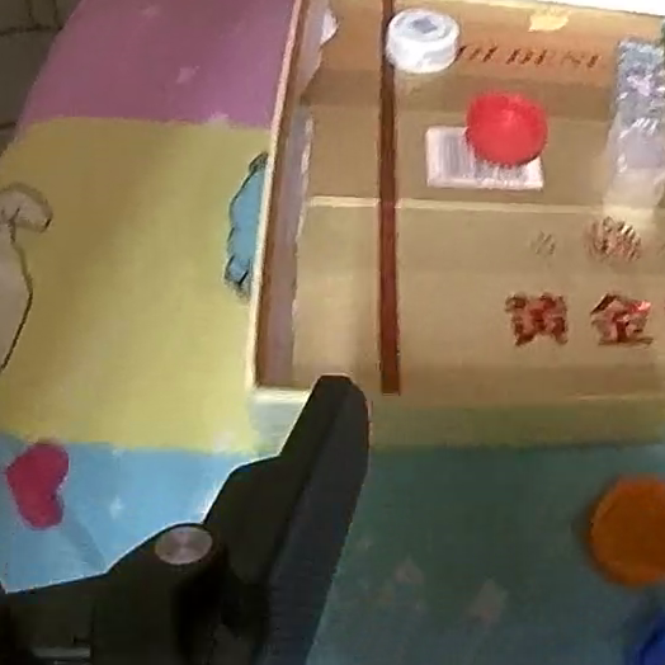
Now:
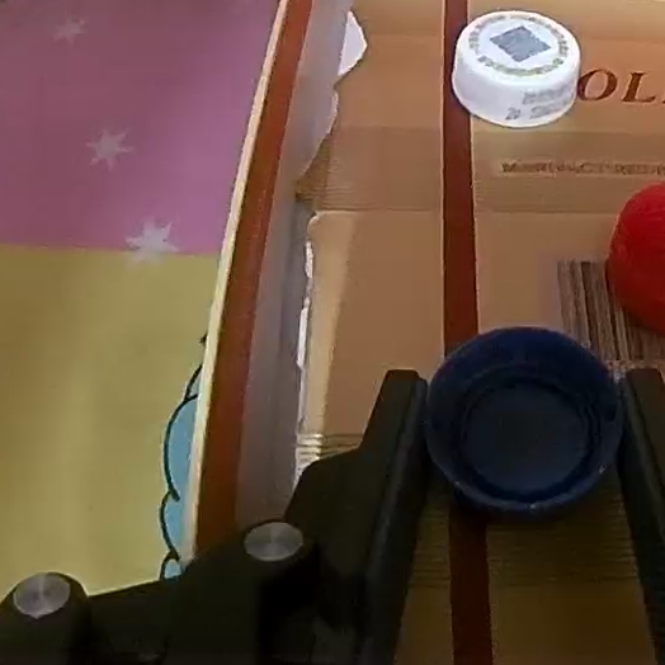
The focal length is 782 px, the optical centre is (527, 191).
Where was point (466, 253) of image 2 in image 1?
[390, 127]
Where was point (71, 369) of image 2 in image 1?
[174, 178]
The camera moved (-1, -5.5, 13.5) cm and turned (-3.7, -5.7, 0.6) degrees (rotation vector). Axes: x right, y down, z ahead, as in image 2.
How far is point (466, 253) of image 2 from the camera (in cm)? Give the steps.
Same point in image 1: (390, 127)
Lens distortion: small
With the camera's turn undone = (390, 127) rotated by (3.7, 5.7, -0.6) degrees = (467, 78)
Parallax in y = 78 - 253 = -175 px
Pixels from centre = 78 - 191 = -113 px
Depth = (focal length * move down - pixels from centre * move ahead) / parallax = (782 * (-5.5) - (-113) * 13.5) / (-175) = (-4301 - (-1525.5)) / (-175) = -2775.5 / (-175) = 15.9 cm
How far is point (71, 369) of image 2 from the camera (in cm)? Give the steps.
Same point in image 1: (174, 178)
Lens distortion: too large to triangulate
Depth ~ 12.9 cm
